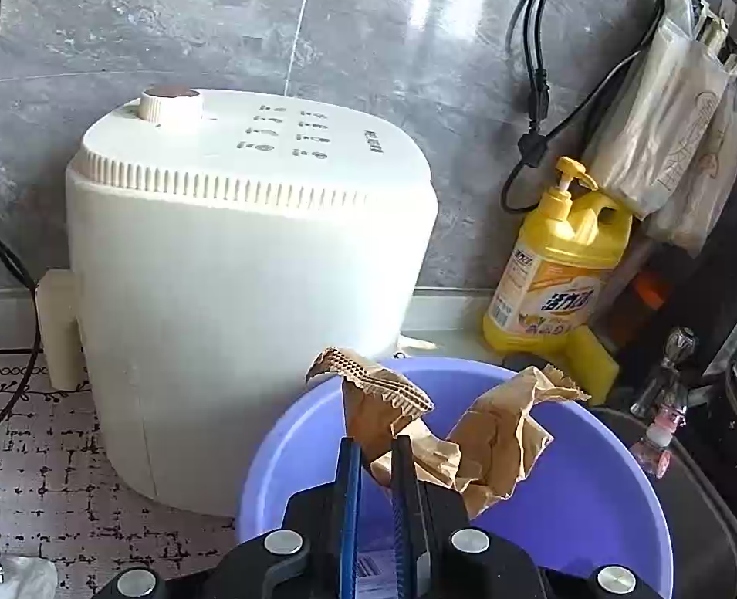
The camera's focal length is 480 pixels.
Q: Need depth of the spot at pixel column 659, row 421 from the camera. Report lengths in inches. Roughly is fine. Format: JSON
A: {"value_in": 16}
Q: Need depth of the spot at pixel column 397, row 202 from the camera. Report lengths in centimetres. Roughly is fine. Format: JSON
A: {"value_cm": 21}
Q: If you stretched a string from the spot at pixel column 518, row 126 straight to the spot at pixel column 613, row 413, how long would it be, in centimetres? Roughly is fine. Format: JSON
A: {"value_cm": 35}
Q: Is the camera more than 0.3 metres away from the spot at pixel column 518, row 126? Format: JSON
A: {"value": true}
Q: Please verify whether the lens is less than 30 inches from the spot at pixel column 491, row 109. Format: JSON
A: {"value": true}
